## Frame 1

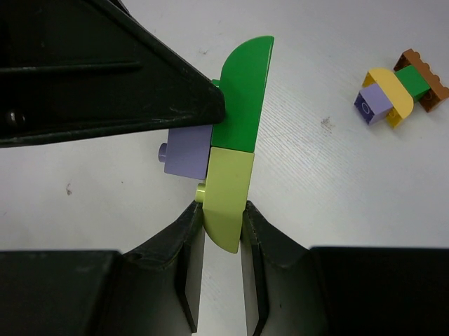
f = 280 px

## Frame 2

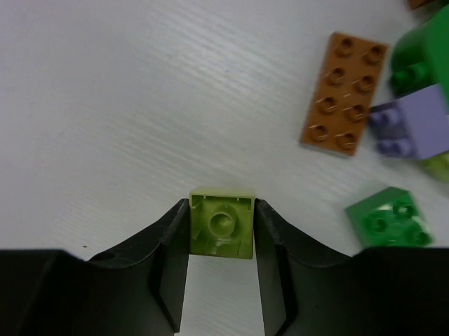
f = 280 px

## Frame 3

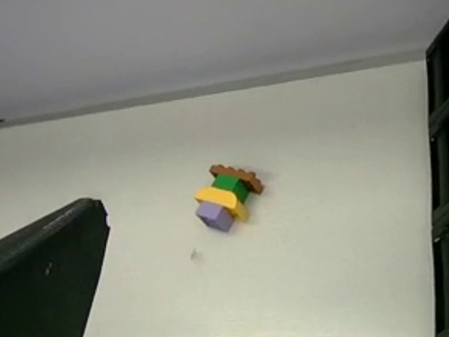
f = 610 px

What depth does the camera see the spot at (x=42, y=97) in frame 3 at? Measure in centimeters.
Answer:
101.8 cm
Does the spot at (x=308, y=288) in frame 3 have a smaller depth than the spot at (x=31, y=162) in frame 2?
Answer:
no
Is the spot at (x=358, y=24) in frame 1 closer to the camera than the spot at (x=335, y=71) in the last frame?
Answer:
yes
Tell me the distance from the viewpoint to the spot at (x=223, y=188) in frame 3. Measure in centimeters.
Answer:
71.3 cm
